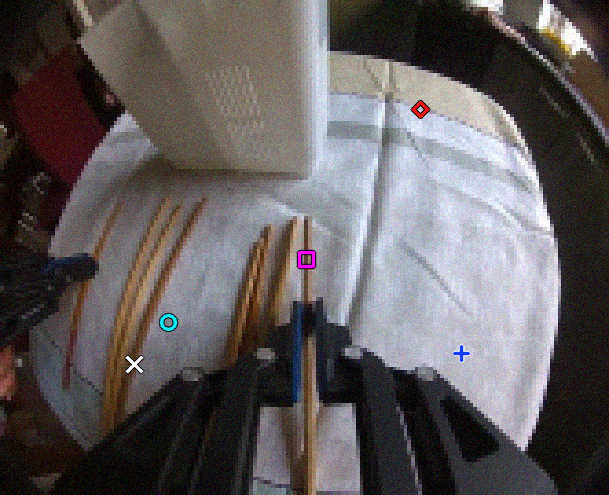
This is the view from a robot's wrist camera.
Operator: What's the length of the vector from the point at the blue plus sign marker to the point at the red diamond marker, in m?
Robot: Roughly 0.229 meters.
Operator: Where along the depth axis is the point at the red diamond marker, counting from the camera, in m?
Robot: Roughly 0.191 meters.
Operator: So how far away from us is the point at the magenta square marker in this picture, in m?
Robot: Roughly 0.147 meters.
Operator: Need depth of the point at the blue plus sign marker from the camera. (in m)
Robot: Roughly 0.120 meters.
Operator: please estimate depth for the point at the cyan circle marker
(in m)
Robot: Roughly 0.142 meters.
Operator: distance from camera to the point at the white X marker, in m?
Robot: Roughly 0.131 meters.
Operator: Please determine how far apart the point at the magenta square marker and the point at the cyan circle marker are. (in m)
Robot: Roughly 0.108 meters.
